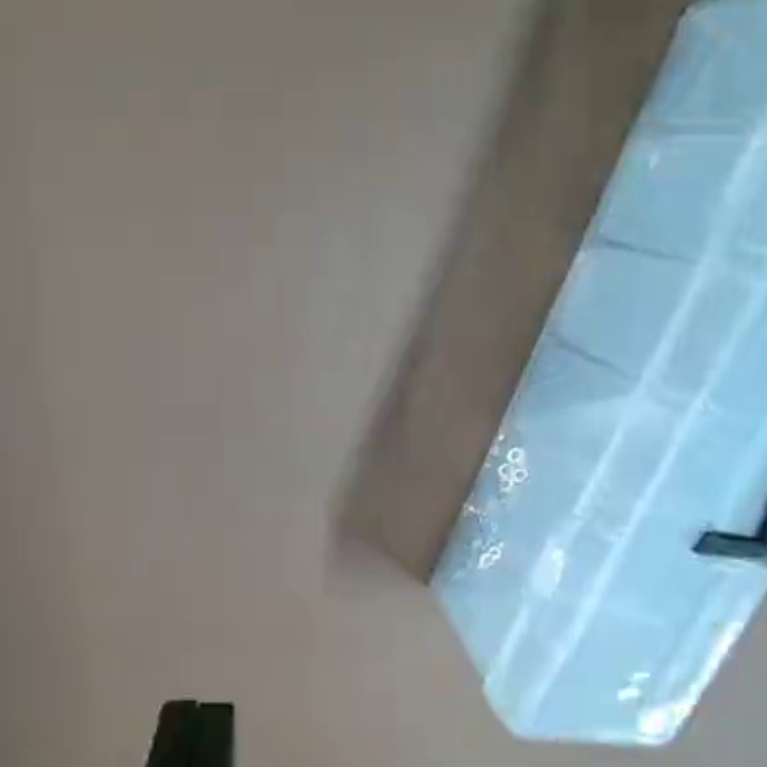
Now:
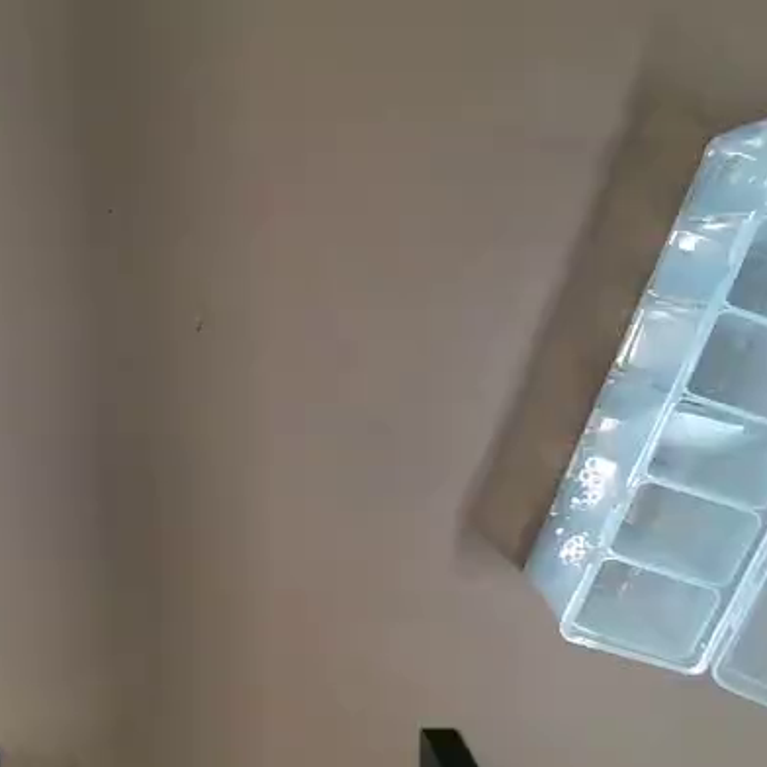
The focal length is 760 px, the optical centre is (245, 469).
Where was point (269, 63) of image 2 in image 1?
out of view
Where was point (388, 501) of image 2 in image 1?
[255, 517]
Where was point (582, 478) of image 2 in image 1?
[501, 473]
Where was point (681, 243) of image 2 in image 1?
[641, 159]
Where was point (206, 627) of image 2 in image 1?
[25, 690]
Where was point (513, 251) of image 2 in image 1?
[415, 170]
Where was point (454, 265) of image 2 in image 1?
[334, 191]
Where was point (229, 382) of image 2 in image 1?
[17, 374]
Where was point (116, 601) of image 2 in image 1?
out of view
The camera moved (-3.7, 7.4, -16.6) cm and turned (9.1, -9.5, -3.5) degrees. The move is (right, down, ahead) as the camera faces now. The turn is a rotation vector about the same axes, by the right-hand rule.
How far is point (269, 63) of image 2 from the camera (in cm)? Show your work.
In image 1: out of view, so can't triangulate
Estimated depth ≈ 51.0 cm
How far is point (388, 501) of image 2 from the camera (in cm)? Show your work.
In image 1: (255, 517)
Lens distortion: small
Corrected for the turn = (255, 517) rotated by (-9.1, 9.5, 3.5) degrees = (378, 647)
Disparity in y = 647 - 501 = 146 px
Pixels from centre = 647 - 469 = 178 px
Depth = (focal length × move down - pixels from centre × move ahead) / disparity = (760 × 7.4 - 178 × (-16.6)) / 146 = (5624 - (-2954.8)) / 146 = 8578.8 / 146 = 58.8 cm
